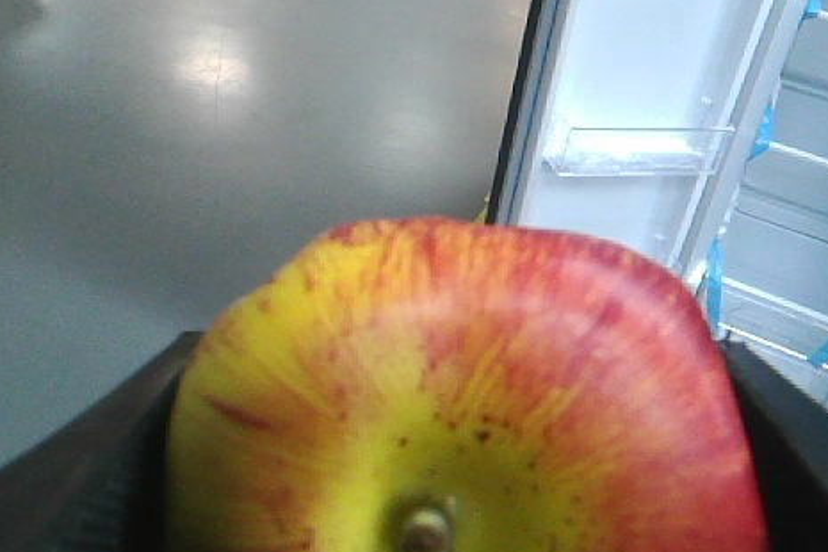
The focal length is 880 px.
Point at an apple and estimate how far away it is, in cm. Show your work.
Pixel: (460, 426)
Edges: (171, 426), (741, 426)
Size in pixels = 741 - 171 = 570 px
Real size ≈ 5.9 cm
Depth = focal length · real size / size in pixels = 880 · 5.9 / 570 = 9.1 cm
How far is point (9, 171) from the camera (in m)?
2.234
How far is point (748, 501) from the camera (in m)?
0.090
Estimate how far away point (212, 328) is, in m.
0.099
